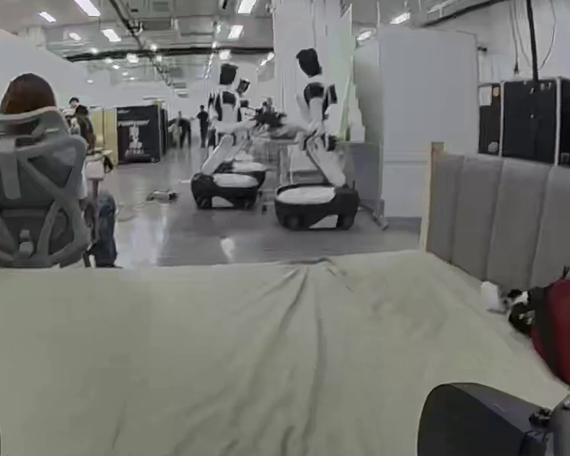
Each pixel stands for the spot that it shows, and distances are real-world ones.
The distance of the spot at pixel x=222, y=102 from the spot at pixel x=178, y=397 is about 134.9 inches.
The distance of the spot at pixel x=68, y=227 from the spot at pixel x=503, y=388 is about 58.7 inches.
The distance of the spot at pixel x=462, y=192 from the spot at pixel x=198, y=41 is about 293.3 inches.
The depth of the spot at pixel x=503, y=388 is 22.7 inches.
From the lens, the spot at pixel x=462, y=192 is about 42.0 inches away.
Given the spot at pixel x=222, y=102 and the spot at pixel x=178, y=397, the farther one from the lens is the spot at pixel x=222, y=102.
